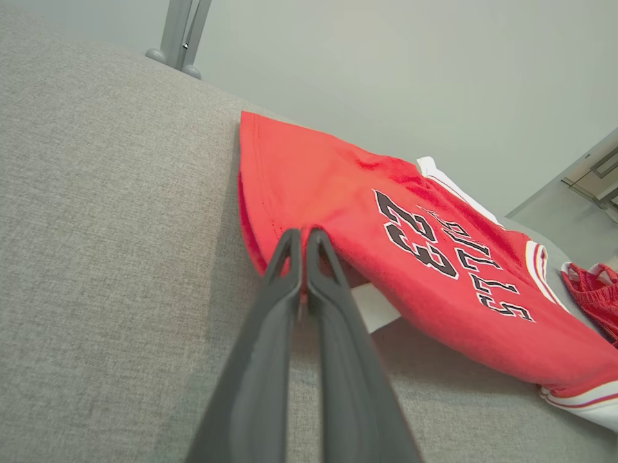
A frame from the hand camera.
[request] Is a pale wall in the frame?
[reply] yes
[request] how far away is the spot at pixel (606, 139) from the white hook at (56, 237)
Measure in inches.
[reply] no white hook visible
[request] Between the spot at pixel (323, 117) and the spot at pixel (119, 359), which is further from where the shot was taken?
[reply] the spot at pixel (323, 117)
